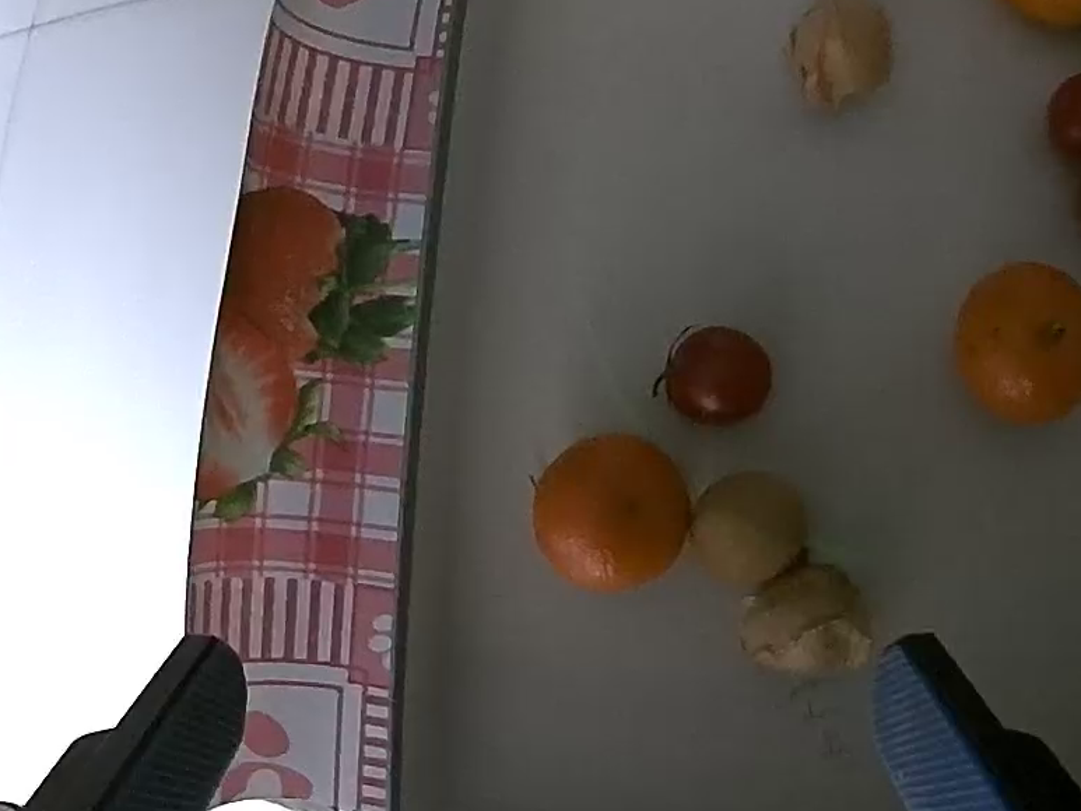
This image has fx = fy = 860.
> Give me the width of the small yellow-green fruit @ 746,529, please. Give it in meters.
0.027 m.
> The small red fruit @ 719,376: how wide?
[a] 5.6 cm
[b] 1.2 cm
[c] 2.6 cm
[c]
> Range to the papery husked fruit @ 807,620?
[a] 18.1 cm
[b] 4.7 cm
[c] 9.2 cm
[a]
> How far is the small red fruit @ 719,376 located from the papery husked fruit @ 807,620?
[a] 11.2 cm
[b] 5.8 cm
[b]
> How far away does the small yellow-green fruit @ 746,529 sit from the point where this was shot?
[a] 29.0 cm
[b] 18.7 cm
[b]
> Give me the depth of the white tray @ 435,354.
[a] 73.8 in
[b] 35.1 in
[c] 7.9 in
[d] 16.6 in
[c]
